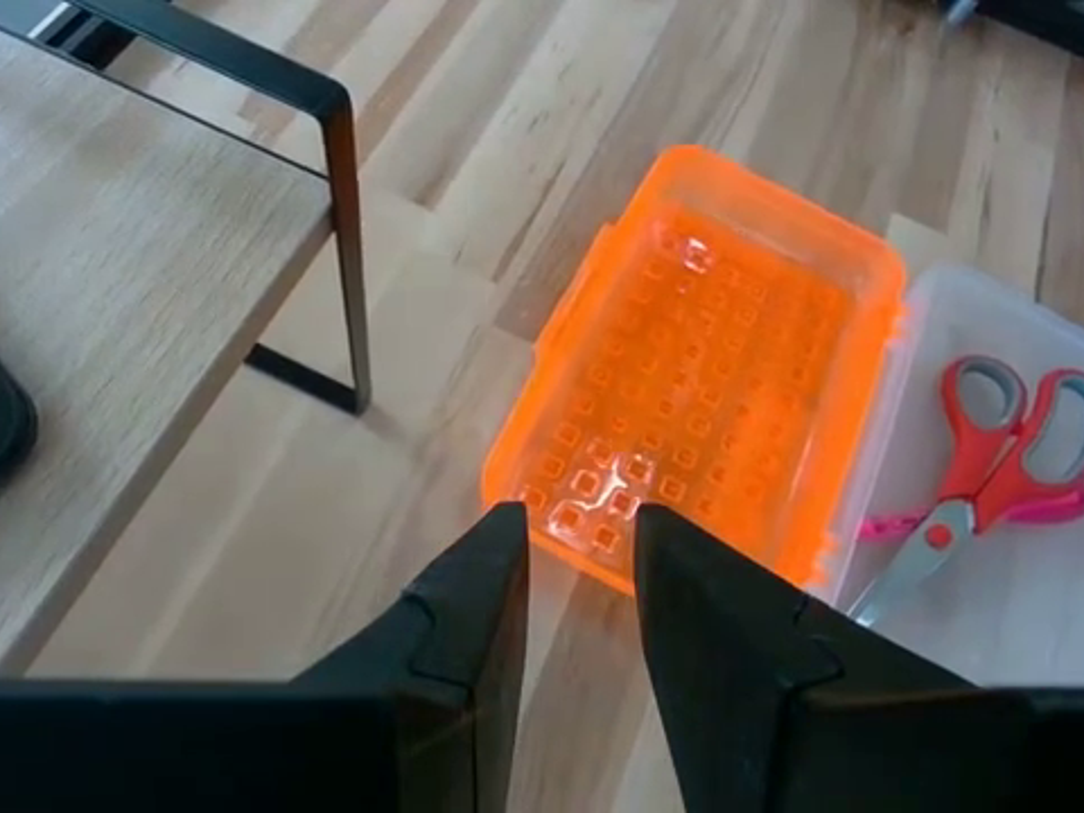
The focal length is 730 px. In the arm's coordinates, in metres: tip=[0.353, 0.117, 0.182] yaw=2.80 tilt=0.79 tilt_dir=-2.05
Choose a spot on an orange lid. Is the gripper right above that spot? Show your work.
Orange lid: pixel (689, 409)
Where the gripper would land: (487, 672)
Error right in the image ≈ 0.093 m
Error up in the image ≈ 0.119 m
Image right, in the arm's axes = (cos(yaw), sin(yaw)) = (cos(2.80), sin(2.80)) = (-0.942, 0.335)
Image up, in the arm's axes = (-sin(yaw), cos(yaw)) = (-0.335, -0.942)
Move = error right × image right + error up × image up = 0.093 × (-0.942, 0.335) + 0.119 × (-0.335, -0.942) = (-0.127, -0.081) m
New position = tip + move = (0.353, 0.117) + (-0.127, -0.081) = (0.226, 0.036) m
Length of the move = √((-0.127)² + (-0.081)²) = 0.151 m
Lined up (within 0.02 m)? 0.151 ≥ 0.02, so no
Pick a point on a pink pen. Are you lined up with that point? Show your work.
Pink pen: pixel (1051, 511)
Where the gripper would land: (487, 672)
Error right in the image ≈ 0.258 m
Error up in the image ≈ 0.072 m
Image right, in the arm's axes = (cos(yaw), sin(yaw)) = (cos(2.80), sin(2.80)) = (-0.942, 0.335)
Image up, in the arm's axes = (-sin(yaw), cos(yaw)) = (-0.335, -0.942)
Move = error right × image right + error up × image up = 0.258 × (-0.942, 0.335) + 0.072 × (-0.335, -0.942) = (-0.267, 0.019) m
New position = tip + move = (0.353, 0.117) + (-0.267, 0.019) = (0.086, 0.136) m
Length of the move = √((-0.267)² + 0.019²) = 0.268 m
Lined up (within 0.02 m)? 0.268 ≥ 0.02, so no
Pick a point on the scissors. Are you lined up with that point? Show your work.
Scissors: pixel (990, 482)
Where the gripper would land: (487, 672)
Error right in the image ≈ 0.224 m
Error up in the image ≈ 0.082 m
Image right, in the arm's axes = (cos(yaw), sin(yaw)) = (cos(2.80), sin(2.80)) = (-0.942, 0.335)
Image up, in the arm's axes = (-sin(yaw), cos(yaw)) = (-0.335, -0.942)
Move = error right × image right + error up × image up = 0.224 × (-0.942, 0.335) + 0.082 × (-0.335, -0.942) = (-0.238, -0.002) m
New position = tip + move = (0.353, 0.117) + (-0.238, -0.002) = (0.115, 0.115) m
Length of the move = √((-0.238)² + (-0.002)²) = 0.238 m
Lined up (within 0.02 m)? 0.238 ≥ 0.02, so no
